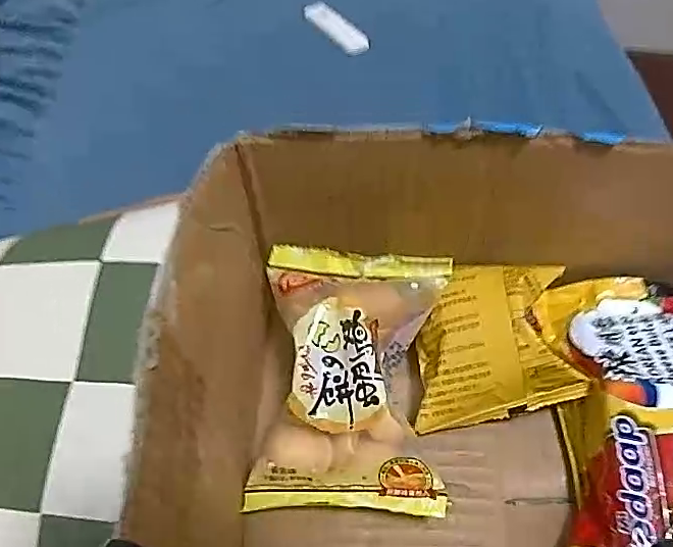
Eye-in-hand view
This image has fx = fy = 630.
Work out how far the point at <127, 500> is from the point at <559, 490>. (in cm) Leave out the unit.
18.8
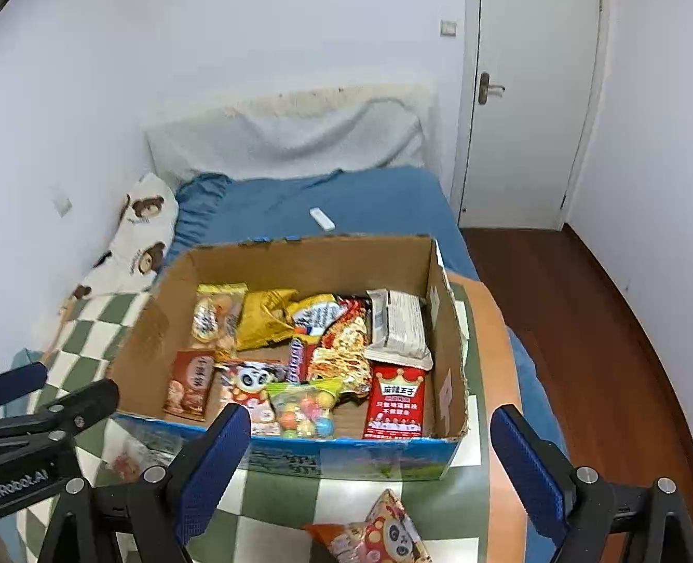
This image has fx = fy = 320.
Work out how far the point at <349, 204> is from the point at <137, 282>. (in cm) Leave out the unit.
89.4
